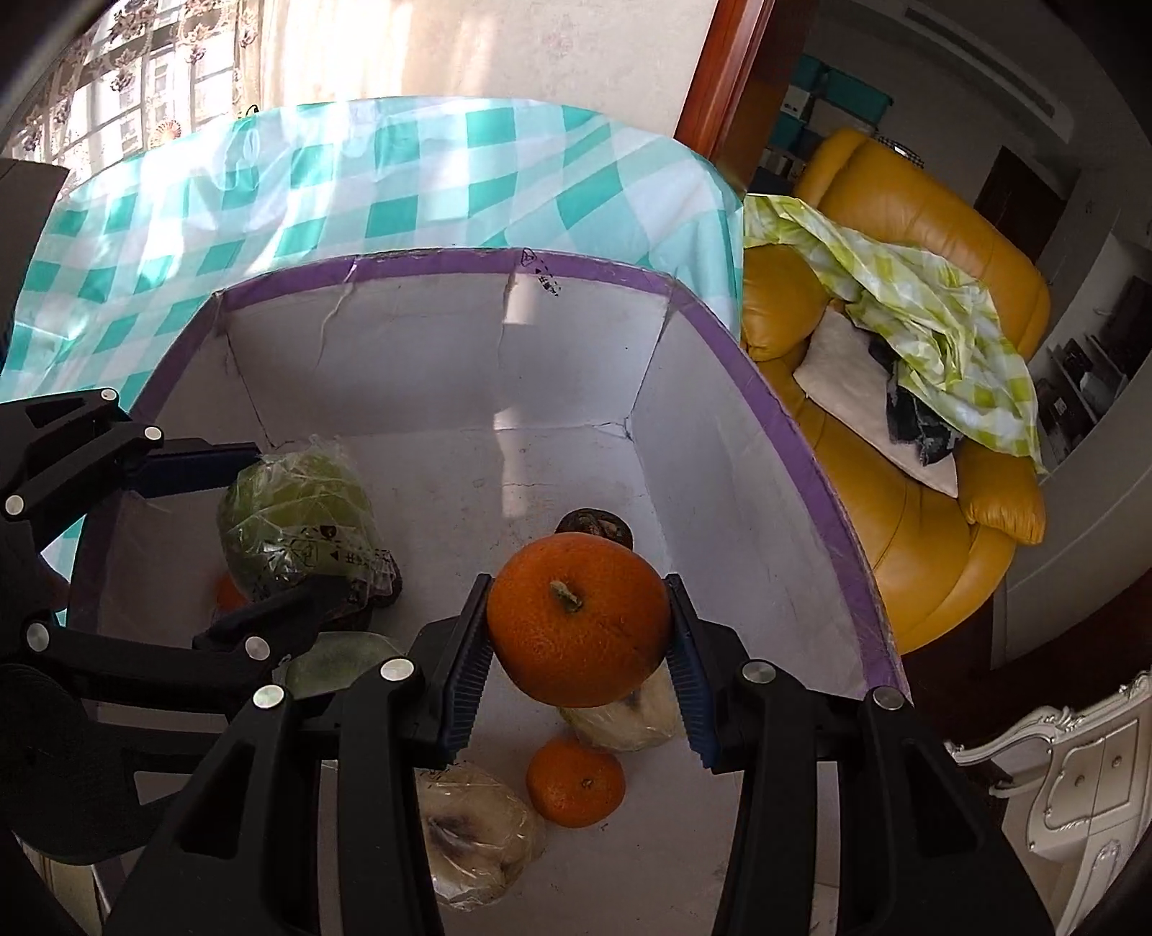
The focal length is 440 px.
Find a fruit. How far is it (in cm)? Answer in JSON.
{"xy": [577, 612], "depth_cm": 8.9}
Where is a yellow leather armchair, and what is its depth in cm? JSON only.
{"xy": [937, 554], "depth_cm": 60.6}
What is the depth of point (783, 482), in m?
0.163
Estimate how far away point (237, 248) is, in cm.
35.2
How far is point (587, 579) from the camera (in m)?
0.094
